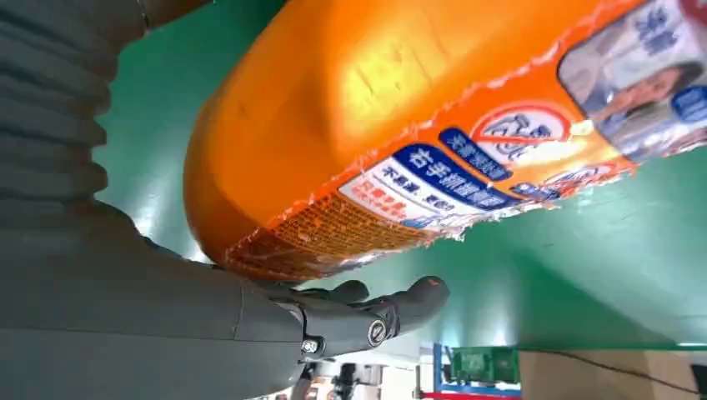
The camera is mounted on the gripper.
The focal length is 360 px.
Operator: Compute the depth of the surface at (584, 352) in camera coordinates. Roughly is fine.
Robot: That's 601 millimetres.
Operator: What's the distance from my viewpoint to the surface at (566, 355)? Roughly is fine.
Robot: I'd say 615 millimetres.
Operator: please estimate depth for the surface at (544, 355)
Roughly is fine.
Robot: Estimated at 642 millimetres.
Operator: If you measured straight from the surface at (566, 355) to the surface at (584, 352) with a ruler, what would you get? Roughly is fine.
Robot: About 29 millimetres, straight-line.
